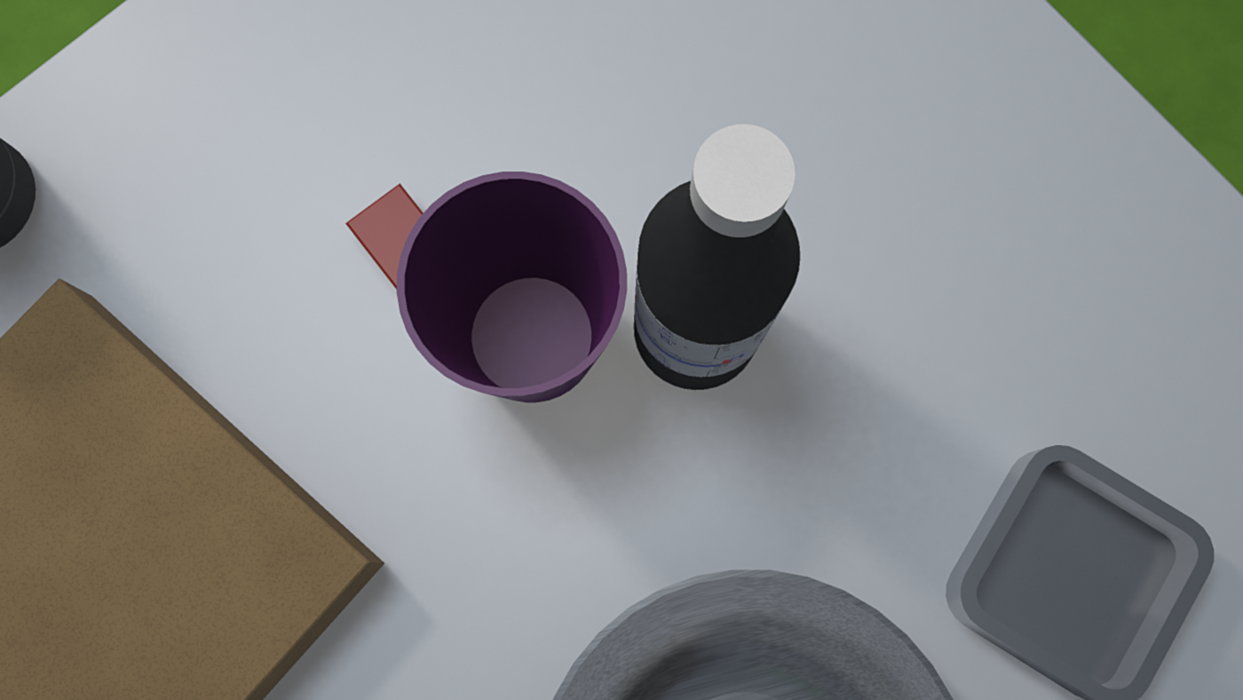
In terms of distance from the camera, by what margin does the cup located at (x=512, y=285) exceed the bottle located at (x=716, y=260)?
About 18.4 cm.
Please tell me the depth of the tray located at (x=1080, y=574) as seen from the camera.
About 57.0 cm.
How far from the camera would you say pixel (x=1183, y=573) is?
About 55.6 cm.
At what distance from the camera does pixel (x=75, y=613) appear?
About 53.3 cm.
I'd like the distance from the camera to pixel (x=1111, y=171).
About 60.8 cm.
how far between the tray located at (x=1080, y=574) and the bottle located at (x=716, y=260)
About 27.5 cm.
